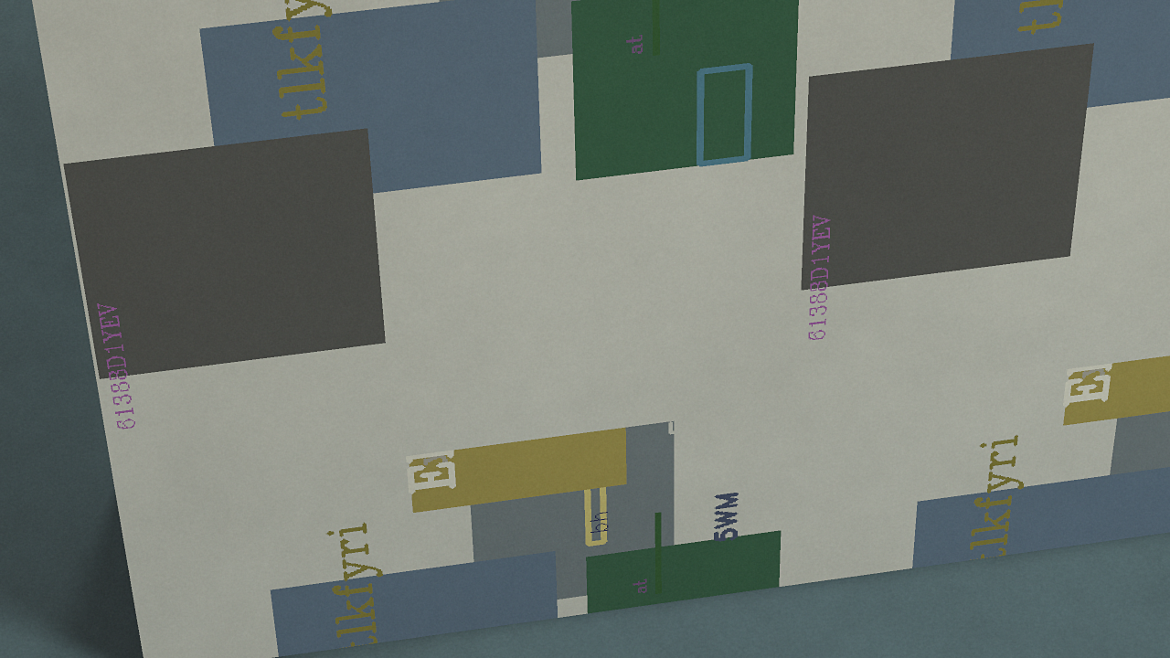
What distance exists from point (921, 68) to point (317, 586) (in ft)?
0.489

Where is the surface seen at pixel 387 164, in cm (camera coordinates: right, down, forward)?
(-3.3, -2.7, 46.7)

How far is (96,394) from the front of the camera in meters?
0.596

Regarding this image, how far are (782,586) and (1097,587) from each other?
0.199ft

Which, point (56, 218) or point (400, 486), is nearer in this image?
point (400, 486)

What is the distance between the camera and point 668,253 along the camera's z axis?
0.489 m

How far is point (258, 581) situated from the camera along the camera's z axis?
0.521 metres

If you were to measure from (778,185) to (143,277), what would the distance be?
0.358 feet

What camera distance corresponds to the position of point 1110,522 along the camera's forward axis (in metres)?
0.551

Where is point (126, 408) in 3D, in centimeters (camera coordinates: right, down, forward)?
(-8.0, 1.4, 49.0)

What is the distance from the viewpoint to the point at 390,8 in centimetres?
44.8

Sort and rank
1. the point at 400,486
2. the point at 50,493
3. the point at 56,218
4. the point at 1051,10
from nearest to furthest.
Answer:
the point at 1051,10 < the point at 400,486 < the point at 50,493 < the point at 56,218

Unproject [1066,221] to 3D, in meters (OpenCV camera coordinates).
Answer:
(0.085, -0.019, 0.501)

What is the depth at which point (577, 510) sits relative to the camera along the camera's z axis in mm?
524

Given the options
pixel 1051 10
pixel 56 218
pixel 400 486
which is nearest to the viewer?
pixel 1051 10

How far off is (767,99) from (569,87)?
34 millimetres

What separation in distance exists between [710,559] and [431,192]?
10.6 centimetres

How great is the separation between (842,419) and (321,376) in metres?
0.098

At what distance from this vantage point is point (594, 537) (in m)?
0.529

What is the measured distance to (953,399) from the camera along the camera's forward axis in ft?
1.716

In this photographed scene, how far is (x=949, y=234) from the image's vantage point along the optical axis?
1.633 feet

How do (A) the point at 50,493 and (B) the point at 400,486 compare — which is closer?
(B) the point at 400,486

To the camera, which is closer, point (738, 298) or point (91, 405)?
point (738, 298)
